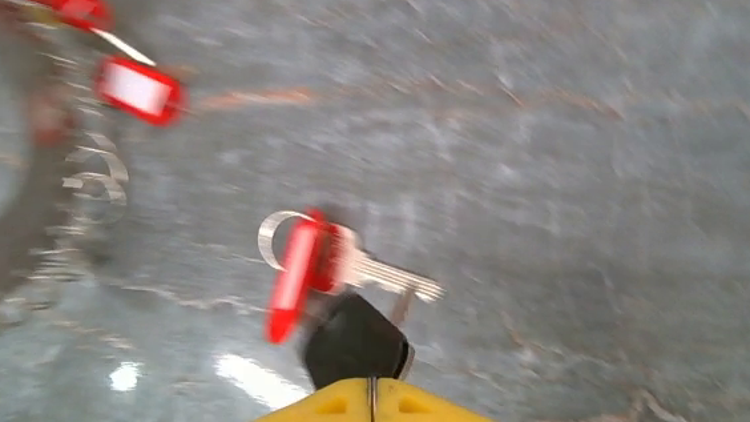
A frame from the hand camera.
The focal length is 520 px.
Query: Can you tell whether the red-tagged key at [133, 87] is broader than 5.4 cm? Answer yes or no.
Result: No.
